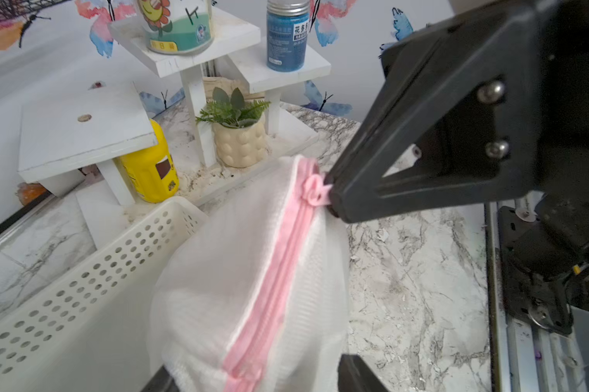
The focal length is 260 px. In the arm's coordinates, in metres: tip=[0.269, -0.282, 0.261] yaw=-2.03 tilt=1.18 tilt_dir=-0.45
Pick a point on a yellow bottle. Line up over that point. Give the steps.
Yellow bottle: pixel (150, 170)
Going straight down, the gripper lands at: (264, 366)
Gap right in the picture: about -0.174 m
Gap up in the picture: about 0.287 m
Picture right, in the arm's axes = (cos(yaw), sin(yaw)) = (cos(-2.03), sin(-2.03)) = (-0.443, -0.896)
Picture up, in the arm's axes = (-sin(yaw), cos(yaw)) = (0.896, -0.443)
Move = gap right * picture right + gap up * picture up = -0.174 * (-0.443, -0.896) + 0.287 * (0.896, -0.443) = (0.334, 0.029) m
New position = tip + move = (0.269, -0.282) + (0.334, 0.029) = (0.603, -0.253) m
Length of the move = sqrt(0.334^2 + 0.029^2) = 0.335 m
Lined up already (within 0.02 m)? 0.335 >= 0.02, so no
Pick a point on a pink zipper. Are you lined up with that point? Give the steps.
Pink zipper: pixel (274, 278)
Going straight down, the gripper lands at: (264, 366)
Gap right in the picture: about 0.004 m
Gap up in the picture: about 0.019 m
Picture right, in the arm's axes = (cos(yaw), sin(yaw)) = (cos(-2.03), sin(-2.03)) = (-0.443, -0.896)
Picture up, in the arm's axes = (-sin(yaw), cos(yaw)) = (0.896, -0.443)
Move = gap right * picture right + gap up * picture up = 0.004 * (-0.443, -0.896) + 0.019 * (0.896, -0.443) = (0.015, -0.012) m
New position = tip + move = (0.269, -0.282) + (0.015, -0.012) = (0.284, -0.294) m
Length of the move = sqrt(0.015^2 + (-0.012)^2) = 0.019 m
Lined up (within 0.02 m)? 0.019 < 0.02, so yes
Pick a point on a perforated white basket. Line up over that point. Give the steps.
Perforated white basket: pixel (49, 323)
Going straight down, the gripper lands at: (264, 366)
Gap right in the picture: about -0.254 m
Gap up in the picture: about 0.087 m
Picture right, in the arm's axes = (cos(yaw), sin(yaw)) = (cos(-2.03), sin(-2.03)) = (-0.443, -0.896)
Picture up, in the arm's axes = (-sin(yaw), cos(yaw)) = (0.896, -0.443)
Move = gap right * picture right + gap up * picture up = -0.254 * (-0.443, -0.896) + 0.087 * (0.896, -0.443) = (0.190, 0.189) m
New position = tip + move = (0.269, -0.282) + (0.190, 0.189) = (0.459, -0.093) m
Length of the move = sqrt(0.190^2 + 0.189^2) = 0.268 m
Lined up already (within 0.02 m)? 0.268 >= 0.02, so no
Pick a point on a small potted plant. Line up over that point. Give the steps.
Small potted plant: pixel (237, 139)
Going straight down, the gripper lands at: (264, 366)
Gap right in the picture: about -0.048 m
Gap up in the picture: about 0.371 m
Picture right, in the arm's axes = (cos(yaw), sin(yaw)) = (cos(-2.03), sin(-2.03)) = (-0.443, -0.896)
Picture up, in the arm's axes = (-sin(yaw), cos(yaw)) = (0.896, -0.443)
Move = gap right * picture right + gap up * picture up = -0.048 * (-0.443, -0.896) + 0.371 * (0.896, -0.443) = (0.354, -0.121) m
New position = tip + move = (0.269, -0.282) + (0.354, -0.121) = (0.623, -0.403) m
Length of the move = sqrt(0.354^2 + (-0.121)^2) = 0.374 m
Lined up already (within 0.02 m)? 0.374 >= 0.02, so no
